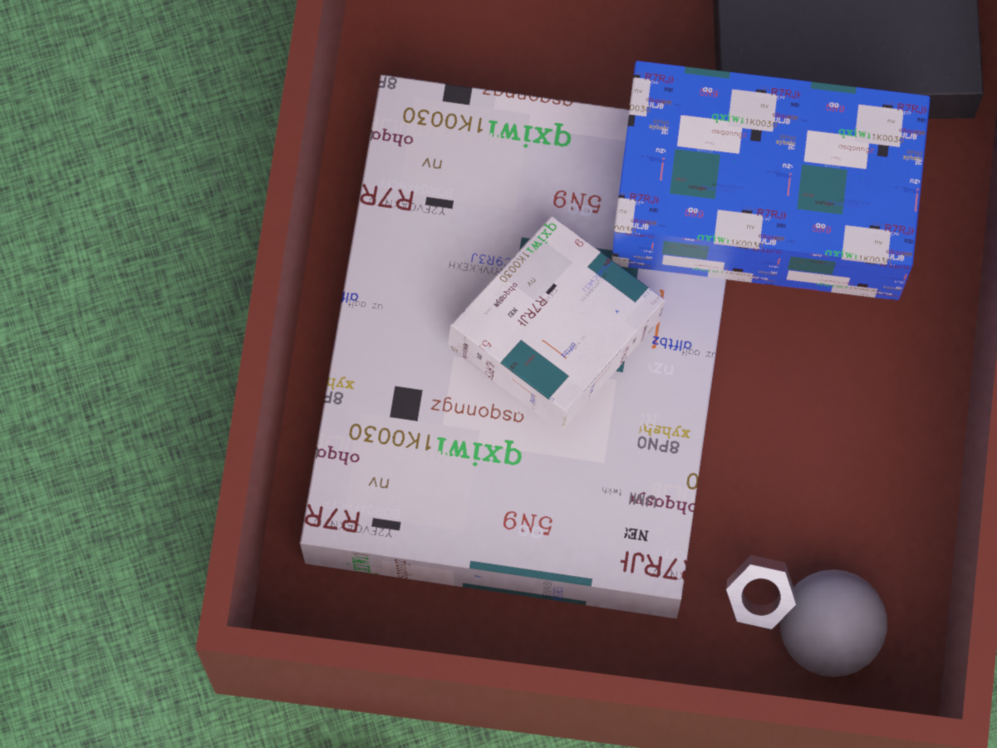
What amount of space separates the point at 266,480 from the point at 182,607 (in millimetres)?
86

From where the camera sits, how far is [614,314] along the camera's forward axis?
5.943 feet

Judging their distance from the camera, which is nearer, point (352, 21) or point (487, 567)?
point (487, 567)

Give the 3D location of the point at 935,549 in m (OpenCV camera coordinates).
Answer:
(0.237, 0.095, 1.861)

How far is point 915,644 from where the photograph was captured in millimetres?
1847

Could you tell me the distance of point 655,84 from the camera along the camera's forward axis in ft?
5.937

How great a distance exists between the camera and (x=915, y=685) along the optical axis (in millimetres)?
1841

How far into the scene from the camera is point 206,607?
173.5 cm

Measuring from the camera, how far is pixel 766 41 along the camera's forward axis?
1900 mm

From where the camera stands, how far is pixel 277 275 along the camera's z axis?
1.783m

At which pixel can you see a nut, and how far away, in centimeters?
[761,612], 180.4 centimeters

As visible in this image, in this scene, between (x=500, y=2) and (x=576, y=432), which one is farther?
(x=500, y=2)

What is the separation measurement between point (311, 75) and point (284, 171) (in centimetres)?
5.5

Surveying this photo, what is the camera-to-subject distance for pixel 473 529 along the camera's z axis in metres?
1.814

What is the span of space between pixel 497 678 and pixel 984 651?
0.805ft

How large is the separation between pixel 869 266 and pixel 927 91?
0.477 ft

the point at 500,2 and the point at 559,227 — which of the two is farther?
the point at 500,2

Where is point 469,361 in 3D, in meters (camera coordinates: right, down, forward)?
(-0.016, -0.007, 1.821)
